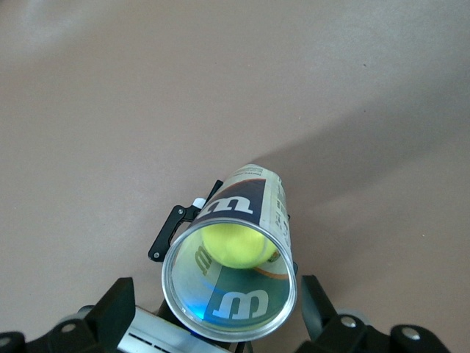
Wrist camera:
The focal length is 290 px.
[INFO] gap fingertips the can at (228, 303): 1.4 inches.
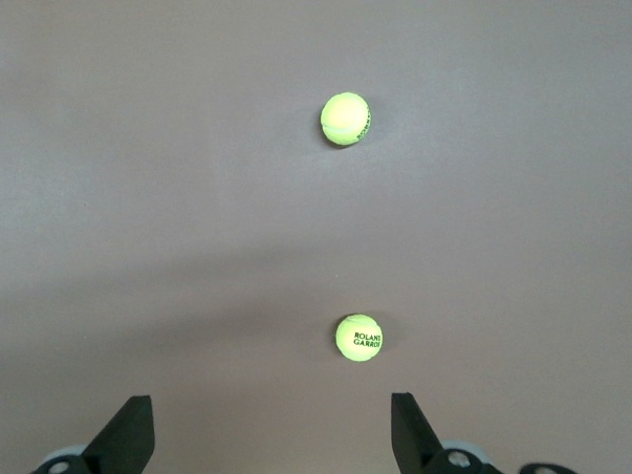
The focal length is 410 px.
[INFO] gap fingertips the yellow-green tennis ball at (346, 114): 17.4 inches.
